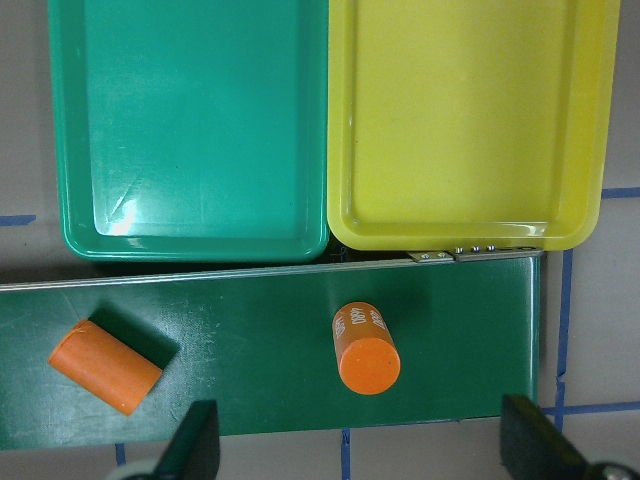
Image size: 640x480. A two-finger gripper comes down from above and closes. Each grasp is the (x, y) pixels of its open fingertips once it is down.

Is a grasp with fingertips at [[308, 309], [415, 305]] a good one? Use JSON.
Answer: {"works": false, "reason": "slips"}

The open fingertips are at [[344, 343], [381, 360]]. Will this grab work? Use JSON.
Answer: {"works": false, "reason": "too_narrow"}

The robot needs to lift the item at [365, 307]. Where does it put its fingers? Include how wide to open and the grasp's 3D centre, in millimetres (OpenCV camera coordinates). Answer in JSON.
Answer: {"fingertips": [[323, 361], [403, 334]], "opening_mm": 67, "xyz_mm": [33, 86, 370]}

